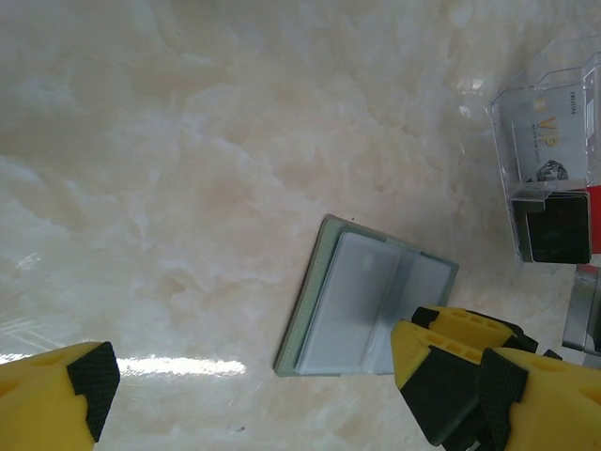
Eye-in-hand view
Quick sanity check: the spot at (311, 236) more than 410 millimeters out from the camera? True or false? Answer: False.
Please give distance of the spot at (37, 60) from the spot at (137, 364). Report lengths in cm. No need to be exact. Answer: About 14 centimeters apart.
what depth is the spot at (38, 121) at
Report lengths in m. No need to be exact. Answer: Somewhere near 0.14 meters.
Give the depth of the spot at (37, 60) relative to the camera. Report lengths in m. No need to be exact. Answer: Around 0.13 meters.
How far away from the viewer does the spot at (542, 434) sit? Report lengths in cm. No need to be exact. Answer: 7 centimeters or so.
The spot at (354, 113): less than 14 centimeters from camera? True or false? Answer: False.
